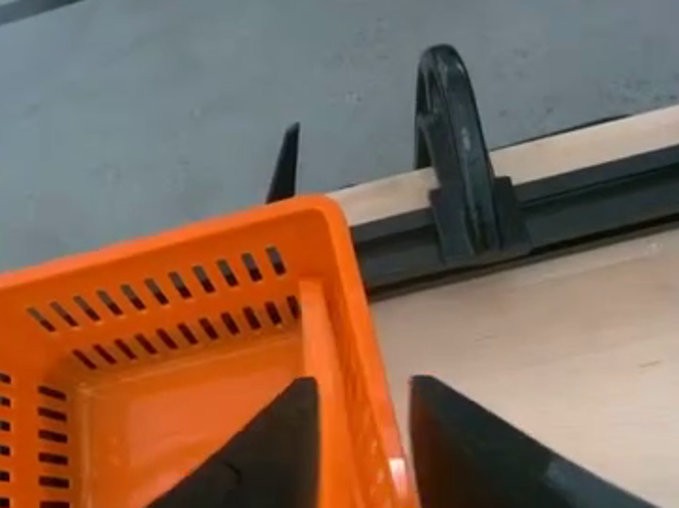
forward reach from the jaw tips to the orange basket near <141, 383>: 8.2 centimeters
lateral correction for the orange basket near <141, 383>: Left
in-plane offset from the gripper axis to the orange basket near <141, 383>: Left: 6.7 centimeters; down: 4.0 centimeters
